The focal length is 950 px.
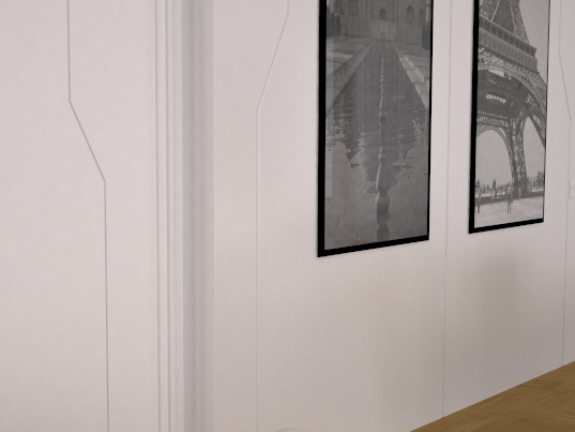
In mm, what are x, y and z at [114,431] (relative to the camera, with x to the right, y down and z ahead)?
(-587, 733, 3297)

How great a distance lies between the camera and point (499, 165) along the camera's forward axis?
476 cm

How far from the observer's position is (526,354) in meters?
5.15

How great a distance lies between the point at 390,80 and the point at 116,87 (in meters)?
1.30

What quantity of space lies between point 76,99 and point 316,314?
1.30 metres

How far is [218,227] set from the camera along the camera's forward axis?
133 inches

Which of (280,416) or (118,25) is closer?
(118,25)

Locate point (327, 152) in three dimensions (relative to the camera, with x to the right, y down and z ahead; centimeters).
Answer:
(16, -25, 375)

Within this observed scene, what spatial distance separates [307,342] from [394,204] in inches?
29.8

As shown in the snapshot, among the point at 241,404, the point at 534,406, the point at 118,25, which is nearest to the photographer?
the point at 118,25

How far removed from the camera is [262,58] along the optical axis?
11.4 feet

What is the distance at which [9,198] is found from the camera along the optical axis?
2945 mm

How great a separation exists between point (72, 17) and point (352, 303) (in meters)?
1.64

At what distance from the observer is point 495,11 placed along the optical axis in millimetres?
4625

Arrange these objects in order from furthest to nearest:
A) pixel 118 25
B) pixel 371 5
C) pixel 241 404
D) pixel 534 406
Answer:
pixel 534 406
pixel 371 5
pixel 241 404
pixel 118 25

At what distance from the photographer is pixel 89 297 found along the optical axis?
10.4 ft

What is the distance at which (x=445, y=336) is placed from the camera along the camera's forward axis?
4.52m

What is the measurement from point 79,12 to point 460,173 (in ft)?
6.96

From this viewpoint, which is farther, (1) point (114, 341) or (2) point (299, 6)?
(2) point (299, 6)

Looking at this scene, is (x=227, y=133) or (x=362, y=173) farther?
(x=362, y=173)

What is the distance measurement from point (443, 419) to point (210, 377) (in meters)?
1.55

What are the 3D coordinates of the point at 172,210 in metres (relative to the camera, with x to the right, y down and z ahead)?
(-0.40, -0.02, 3.37)

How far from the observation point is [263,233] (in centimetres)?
354
